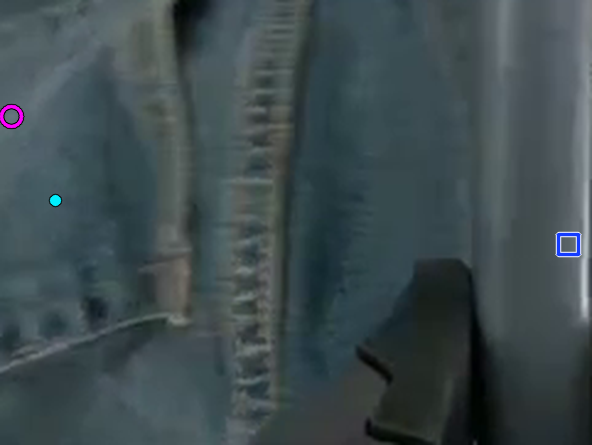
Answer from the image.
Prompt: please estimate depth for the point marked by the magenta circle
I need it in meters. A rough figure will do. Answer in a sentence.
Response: Its depth is about 0.23 m.

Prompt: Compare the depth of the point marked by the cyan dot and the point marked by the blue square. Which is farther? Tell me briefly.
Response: Farther: the point marked by the cyan dot

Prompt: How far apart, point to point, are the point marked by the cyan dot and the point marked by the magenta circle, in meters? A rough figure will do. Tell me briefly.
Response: 0.03 m or so.

